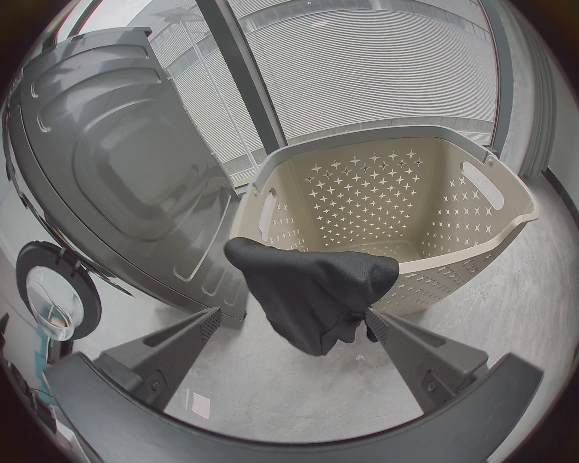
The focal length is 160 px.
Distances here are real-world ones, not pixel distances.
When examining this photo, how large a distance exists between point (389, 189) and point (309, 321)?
1.083 ft

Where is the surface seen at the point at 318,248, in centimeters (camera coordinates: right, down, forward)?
(9.1, 5.6, 49.4)

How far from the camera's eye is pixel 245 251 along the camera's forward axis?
131 millimetres

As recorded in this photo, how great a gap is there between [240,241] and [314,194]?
0.843 ft

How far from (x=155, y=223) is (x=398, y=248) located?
2.027 feet

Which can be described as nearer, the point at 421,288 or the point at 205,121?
the point at 421,288

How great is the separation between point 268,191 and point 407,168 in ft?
0.970

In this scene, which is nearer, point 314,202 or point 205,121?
point 314,202

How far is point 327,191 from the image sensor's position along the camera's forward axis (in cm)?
35.0

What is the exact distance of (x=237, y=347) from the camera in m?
0.392

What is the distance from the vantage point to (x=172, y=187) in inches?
10.60

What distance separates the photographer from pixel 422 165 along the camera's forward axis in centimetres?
25.6

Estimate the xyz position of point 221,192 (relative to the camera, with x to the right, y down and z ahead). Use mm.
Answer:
(-197, -111, 423)

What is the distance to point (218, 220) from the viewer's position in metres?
0.398

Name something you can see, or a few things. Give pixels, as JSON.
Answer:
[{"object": "black garment", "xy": [313, 290]}, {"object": "basket", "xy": [469, 255]}]

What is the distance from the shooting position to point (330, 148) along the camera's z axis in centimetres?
27.7

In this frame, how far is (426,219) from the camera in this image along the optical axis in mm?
322
